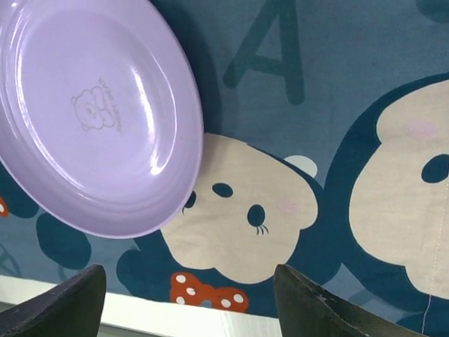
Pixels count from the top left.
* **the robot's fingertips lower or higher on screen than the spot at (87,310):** higher
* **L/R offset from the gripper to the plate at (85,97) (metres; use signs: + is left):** 0.081
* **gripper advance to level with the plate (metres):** 0.164
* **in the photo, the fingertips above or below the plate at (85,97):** below
